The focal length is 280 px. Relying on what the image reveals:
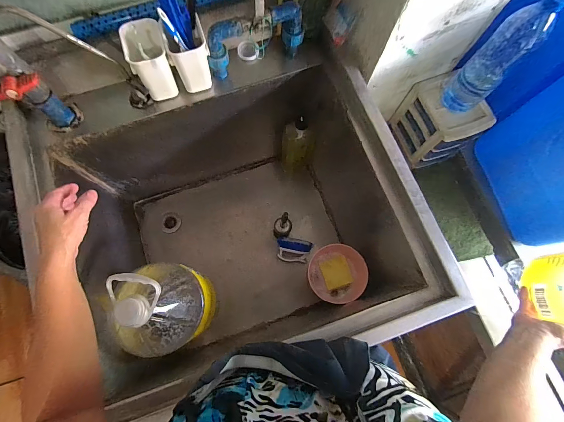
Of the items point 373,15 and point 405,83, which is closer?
point 373,15

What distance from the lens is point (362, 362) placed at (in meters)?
0.287

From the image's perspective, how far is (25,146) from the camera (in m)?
0.545

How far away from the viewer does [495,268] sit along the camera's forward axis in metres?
0.757

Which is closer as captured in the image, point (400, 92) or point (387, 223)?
point (387, 223)

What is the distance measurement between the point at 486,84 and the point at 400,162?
0.277 m

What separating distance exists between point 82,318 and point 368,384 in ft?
1.192

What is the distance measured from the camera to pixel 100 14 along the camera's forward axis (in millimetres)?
545

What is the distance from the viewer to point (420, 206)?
532 millimetres

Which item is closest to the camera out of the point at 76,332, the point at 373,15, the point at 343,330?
the point at 76,332

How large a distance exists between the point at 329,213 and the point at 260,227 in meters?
0.238

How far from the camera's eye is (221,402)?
0.261 metres

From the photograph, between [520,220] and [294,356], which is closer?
[294,356]

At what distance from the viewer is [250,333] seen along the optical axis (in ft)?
2.717

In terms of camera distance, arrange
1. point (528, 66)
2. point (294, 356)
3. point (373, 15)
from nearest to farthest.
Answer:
point (294, 356) < point (373, 15) < point (528, 66)

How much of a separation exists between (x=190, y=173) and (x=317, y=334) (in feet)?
2.262

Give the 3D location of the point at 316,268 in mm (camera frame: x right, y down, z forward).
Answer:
(94, 161, 784)

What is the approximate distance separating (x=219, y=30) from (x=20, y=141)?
1.457 ft

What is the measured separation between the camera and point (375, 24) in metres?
0.553

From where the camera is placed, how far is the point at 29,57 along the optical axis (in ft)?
1.829

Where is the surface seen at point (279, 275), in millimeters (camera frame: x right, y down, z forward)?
(-9, 208, 894)

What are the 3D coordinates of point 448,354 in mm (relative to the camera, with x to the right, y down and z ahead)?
(770, 675, 1327)

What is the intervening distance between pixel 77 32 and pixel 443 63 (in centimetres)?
77.8
